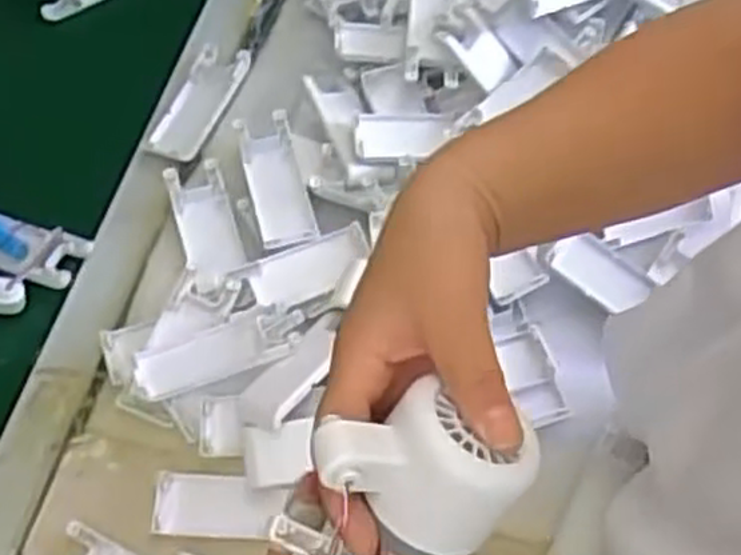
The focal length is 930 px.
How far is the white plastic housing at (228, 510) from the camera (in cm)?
58.5
